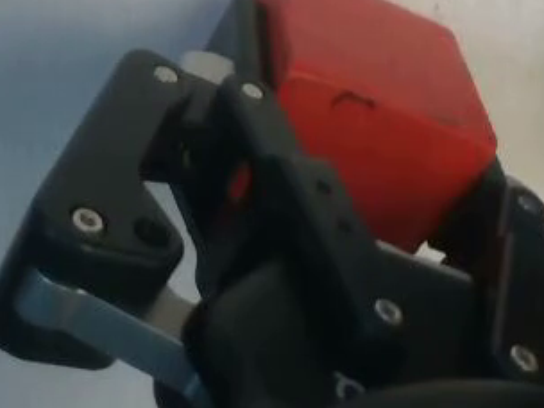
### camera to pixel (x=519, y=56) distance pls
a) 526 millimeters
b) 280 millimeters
b) 280 millimeters

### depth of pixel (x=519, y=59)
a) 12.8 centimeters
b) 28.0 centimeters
b) 28.0 centimeters

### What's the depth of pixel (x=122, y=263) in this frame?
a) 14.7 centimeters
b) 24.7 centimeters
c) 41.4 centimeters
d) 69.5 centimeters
a) 14.7 centimeters

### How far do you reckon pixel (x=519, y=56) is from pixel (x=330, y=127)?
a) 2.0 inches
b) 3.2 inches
b) 3.2 inches

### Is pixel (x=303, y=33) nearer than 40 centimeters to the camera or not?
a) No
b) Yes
b) Yes

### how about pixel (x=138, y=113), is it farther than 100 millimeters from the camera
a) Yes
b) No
a) Yes

